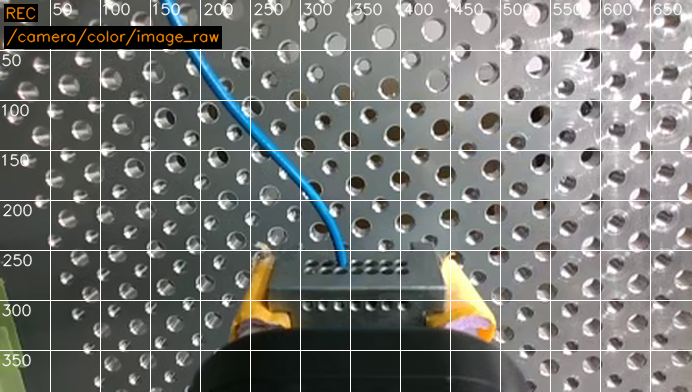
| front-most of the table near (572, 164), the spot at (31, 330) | the table near (572, 164) |
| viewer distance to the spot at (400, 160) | 8 inches |
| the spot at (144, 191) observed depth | 9 inches |
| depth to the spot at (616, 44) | 8 inches |
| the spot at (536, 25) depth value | 8 inches |
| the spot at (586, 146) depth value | 8 inches |
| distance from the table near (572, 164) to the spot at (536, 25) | 2 inches |
